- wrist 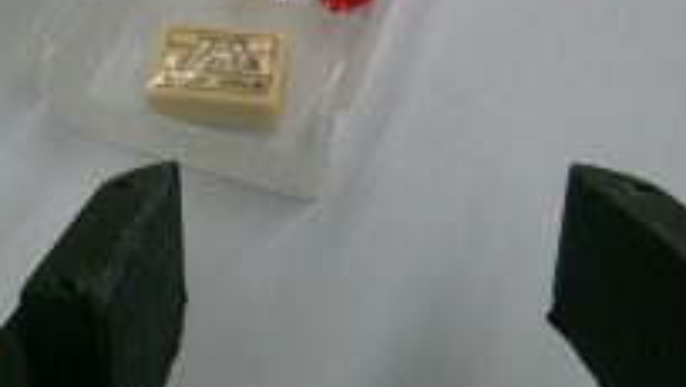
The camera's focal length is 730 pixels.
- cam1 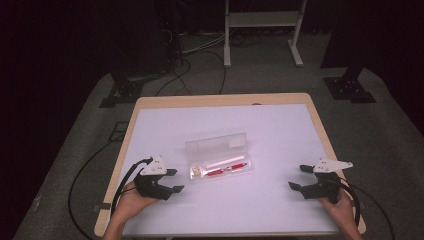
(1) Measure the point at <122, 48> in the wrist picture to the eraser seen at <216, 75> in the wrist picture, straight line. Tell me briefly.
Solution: Estimated: 3.6 cm.
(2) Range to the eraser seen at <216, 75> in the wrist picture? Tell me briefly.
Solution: Estimated at 17.7 cm.
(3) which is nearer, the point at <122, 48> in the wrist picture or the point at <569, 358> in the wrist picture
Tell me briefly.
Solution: That would be the point at <569, 358> in the wrist picture.
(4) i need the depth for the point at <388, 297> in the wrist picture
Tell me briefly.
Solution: It's 16.7 cm away.
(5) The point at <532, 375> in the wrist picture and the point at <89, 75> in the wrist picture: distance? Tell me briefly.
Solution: 13.2 cm
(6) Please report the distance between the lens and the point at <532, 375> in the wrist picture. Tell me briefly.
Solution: Its depth is about 16.1 cm.
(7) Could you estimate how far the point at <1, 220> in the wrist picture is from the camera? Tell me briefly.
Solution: That's 17.3 cm.
